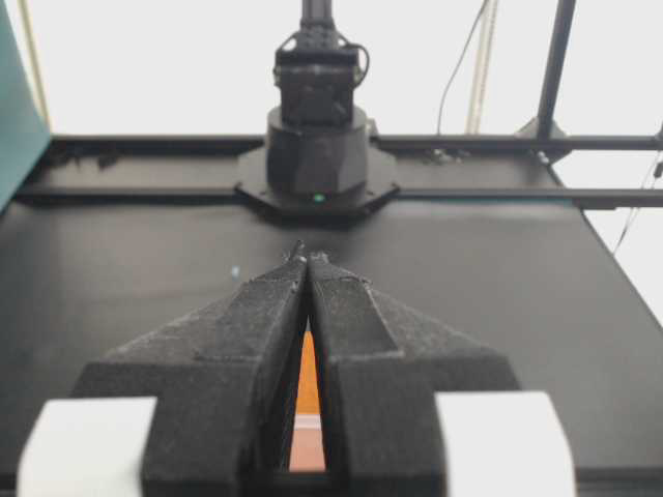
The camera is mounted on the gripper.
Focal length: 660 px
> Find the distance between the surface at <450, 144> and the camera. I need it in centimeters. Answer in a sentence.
It's roughly 95 centimeters from the lens.
